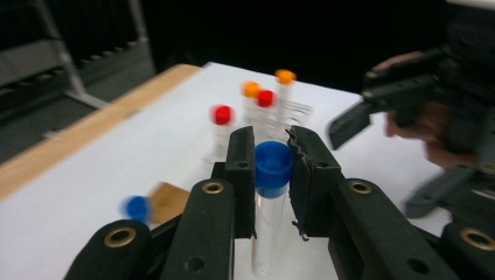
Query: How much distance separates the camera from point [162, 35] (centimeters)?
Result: 135.9 cm
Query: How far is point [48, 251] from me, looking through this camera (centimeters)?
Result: 26.4 cm
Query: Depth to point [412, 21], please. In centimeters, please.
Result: 71.9 cm
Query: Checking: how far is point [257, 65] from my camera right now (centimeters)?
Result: 109.3 cm
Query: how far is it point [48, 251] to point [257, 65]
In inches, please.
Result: 38.3 in
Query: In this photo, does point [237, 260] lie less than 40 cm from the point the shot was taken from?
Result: yes
